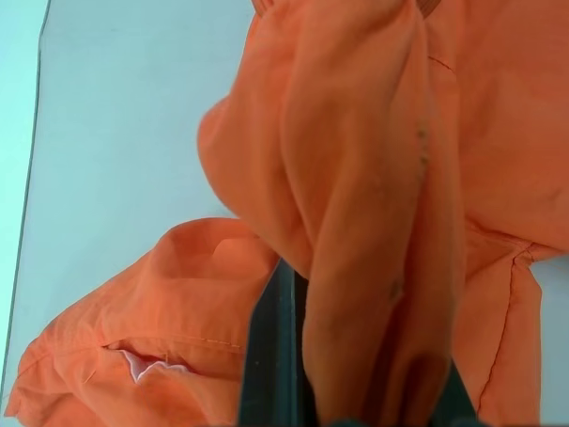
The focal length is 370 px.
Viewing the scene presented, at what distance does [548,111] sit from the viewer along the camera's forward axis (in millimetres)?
138

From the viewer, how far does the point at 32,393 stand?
6.06 inches

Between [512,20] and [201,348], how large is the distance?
0.550ft

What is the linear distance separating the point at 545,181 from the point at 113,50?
30.5 centimetres

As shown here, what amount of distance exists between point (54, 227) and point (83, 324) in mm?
141

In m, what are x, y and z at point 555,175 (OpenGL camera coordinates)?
(0.097, 0.014, -0.131)

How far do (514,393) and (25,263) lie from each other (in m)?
0.29

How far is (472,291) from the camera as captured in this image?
0.413ft

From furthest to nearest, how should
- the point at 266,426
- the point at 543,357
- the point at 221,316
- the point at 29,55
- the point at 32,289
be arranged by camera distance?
the point at 29,55 > the point at 32,289 > the point at 543,357 > the point at 221,316 > the point at 266,426

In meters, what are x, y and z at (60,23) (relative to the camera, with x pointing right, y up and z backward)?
(-0.198, 0.169, -0.332)

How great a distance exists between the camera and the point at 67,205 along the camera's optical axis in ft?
0.84

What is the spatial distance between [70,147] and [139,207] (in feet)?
0.30

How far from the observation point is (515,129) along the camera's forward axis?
13.7 centimetres

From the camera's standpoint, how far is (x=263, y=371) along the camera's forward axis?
6.6cm

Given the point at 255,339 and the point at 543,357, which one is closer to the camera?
the point at 255,339

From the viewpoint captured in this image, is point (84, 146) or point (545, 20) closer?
point (545, 20)

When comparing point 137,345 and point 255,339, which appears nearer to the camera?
point 255,339

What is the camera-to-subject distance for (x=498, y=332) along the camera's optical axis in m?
0.12

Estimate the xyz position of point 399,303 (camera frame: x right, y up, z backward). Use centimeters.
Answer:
(2.3, -1.8, -7.3)

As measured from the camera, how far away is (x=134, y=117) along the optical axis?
0.26 metres

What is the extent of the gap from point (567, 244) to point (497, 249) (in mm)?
24

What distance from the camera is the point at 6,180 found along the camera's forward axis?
28.8 cm

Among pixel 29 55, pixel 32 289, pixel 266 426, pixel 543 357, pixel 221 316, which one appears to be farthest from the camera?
pixel 29 55
